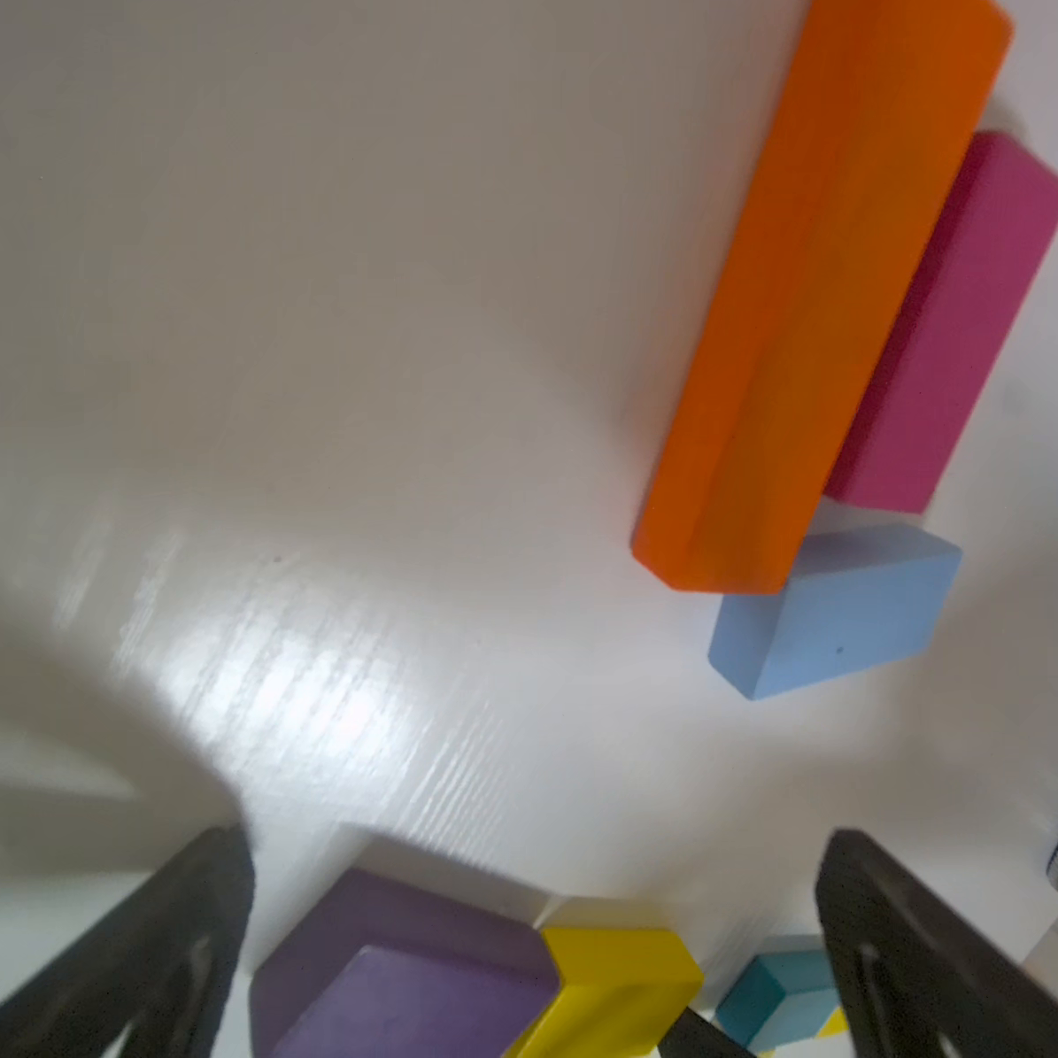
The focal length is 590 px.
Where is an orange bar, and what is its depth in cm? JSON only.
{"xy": [894, 67], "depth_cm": 8.0}
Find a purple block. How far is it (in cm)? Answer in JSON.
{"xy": [398, 975], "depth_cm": 10.8}
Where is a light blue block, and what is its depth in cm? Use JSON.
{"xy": [853, 613], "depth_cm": 12.9}
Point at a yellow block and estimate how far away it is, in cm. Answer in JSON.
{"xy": [629, 971], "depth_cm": 15.1}
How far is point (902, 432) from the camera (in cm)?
11.2
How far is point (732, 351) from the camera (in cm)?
9.2
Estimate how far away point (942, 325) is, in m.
0.105
